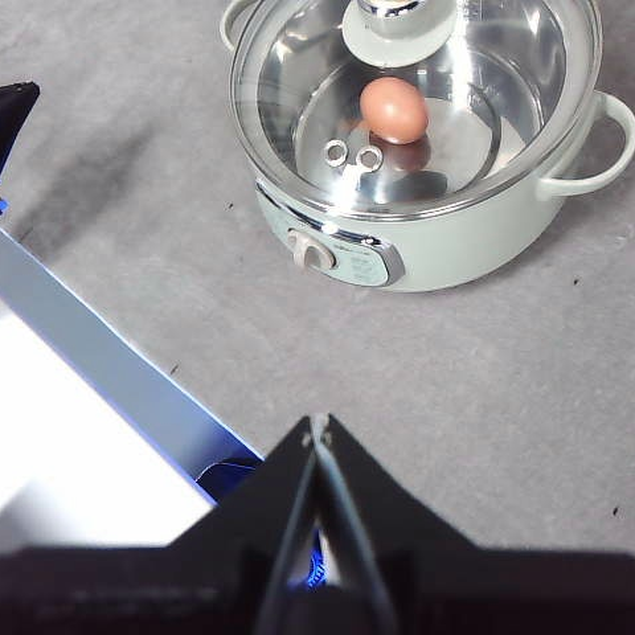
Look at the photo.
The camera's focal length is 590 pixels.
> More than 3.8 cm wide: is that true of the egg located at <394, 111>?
yes
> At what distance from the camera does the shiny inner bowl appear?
46.0 cm
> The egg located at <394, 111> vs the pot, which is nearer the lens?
the pot
